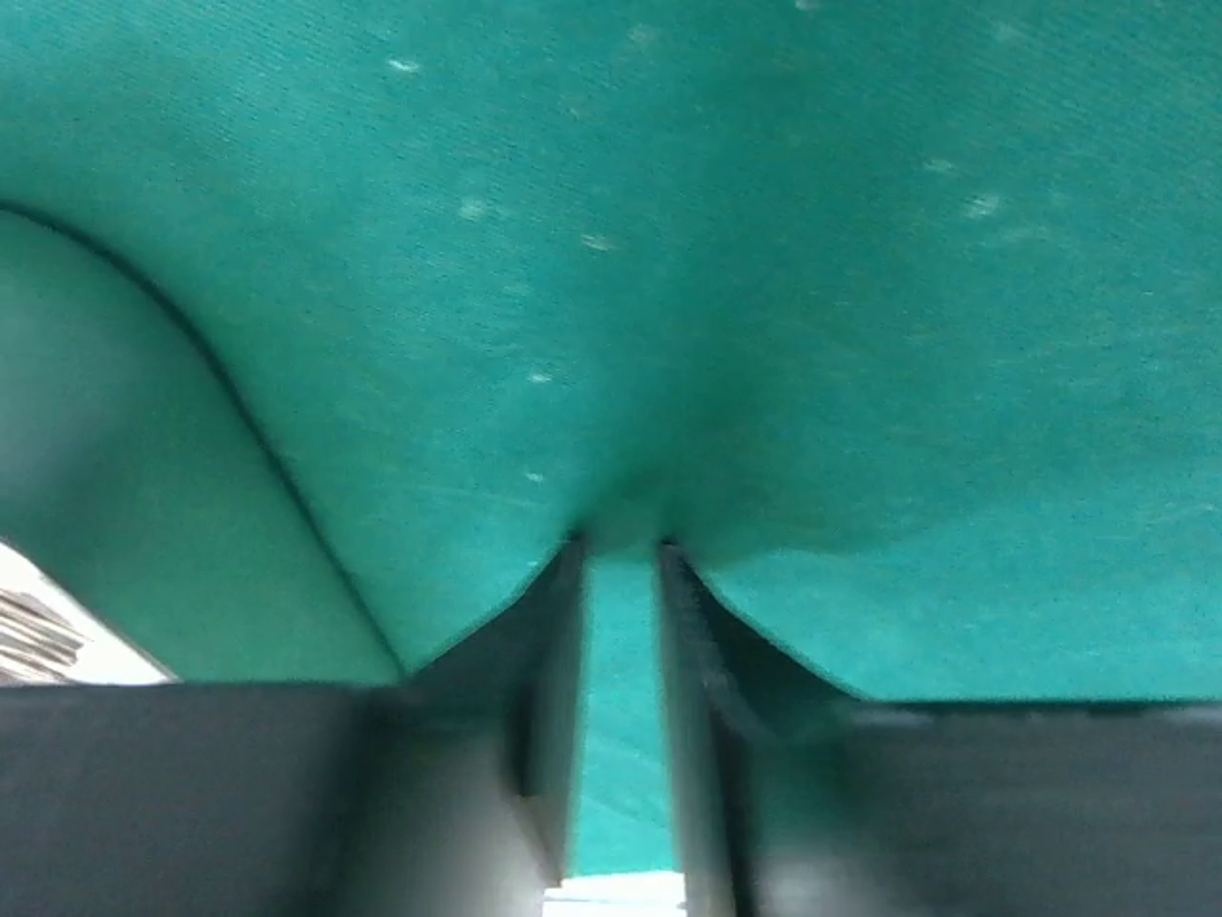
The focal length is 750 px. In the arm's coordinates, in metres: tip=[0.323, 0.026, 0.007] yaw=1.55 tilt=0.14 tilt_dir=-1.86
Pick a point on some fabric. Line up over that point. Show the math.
Fabric: pixel (825, 291)
Where the gripper would land: (619, 560)
Offset right in the image ≈ 0.028 m
Offset up in the image ≈ 0.069 m
Image right, in the arm's axes = (cos(yaw), sin(yaw)) = (cos(1.55), sin(1.55)) = (0.021, 1.000)
Image up, in the arm's axes = (-sin(yaw), cos(yaw)) = (-1.000, 0.021)
Move = offset right × image right + offset up × image up = 0.028 × (0.021, 1.000) + 0.069 × (-1.000, 0.021) = (-0.068, 0.029) m
Goal = tip + move = (0.323, 0.026) + (-0.068, 0.029) = (0.255, 0.055) m
Length of the move = √((-0.068)² + 0.029²) = 0.074 m
Lined up to begin with (within 0.02 m)? 0.074 ≥ 0.02, so no
